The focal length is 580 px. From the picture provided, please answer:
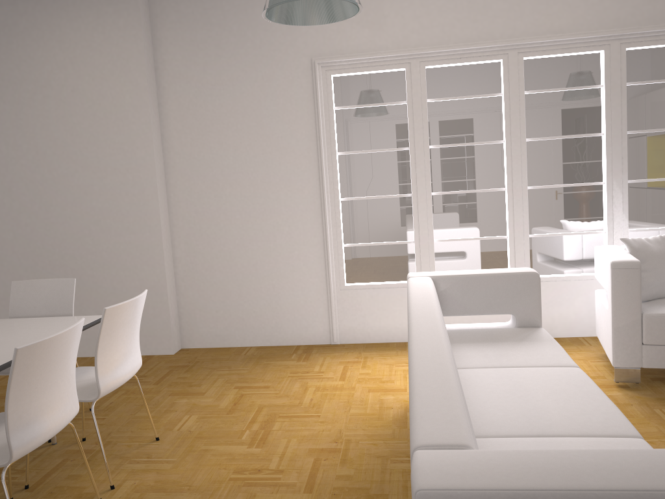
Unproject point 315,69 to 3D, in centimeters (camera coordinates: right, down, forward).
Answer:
(-15, -144, 493)

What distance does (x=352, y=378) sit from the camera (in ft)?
14.1

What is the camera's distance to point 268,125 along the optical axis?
16.6 ft

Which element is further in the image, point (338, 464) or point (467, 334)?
point (467, 334)

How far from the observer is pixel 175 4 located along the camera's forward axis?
199 inches

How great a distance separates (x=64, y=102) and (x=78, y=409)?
10.9 feet

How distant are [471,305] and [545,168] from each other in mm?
1909

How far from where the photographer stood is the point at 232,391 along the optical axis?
419 centimetres

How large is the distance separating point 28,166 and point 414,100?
3490 millimetres

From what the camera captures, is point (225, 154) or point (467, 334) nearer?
point (467, 334)

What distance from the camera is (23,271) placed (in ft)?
17.4

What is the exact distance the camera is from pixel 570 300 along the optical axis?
16.1ft

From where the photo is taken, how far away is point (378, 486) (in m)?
2.77

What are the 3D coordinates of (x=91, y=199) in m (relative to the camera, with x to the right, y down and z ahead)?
(-2.15, -0.34, 5.16)

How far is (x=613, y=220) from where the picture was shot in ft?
15.7

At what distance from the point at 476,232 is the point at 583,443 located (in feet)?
10.2

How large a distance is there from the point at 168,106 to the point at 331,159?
155 centimetres

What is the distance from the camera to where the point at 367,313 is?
202 inches

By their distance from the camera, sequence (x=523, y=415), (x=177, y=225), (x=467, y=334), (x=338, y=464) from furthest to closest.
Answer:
(x=177, y=225) → (x=467, y=334) → (x=338, y=464) → (x=523, y=415)

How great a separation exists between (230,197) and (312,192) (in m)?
0.74

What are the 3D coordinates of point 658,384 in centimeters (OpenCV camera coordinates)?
(215, 97, 379)

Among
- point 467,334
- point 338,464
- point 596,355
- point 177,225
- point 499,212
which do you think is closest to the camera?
point 338,464

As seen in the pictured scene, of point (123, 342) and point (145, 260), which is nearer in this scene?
point (123, 342)
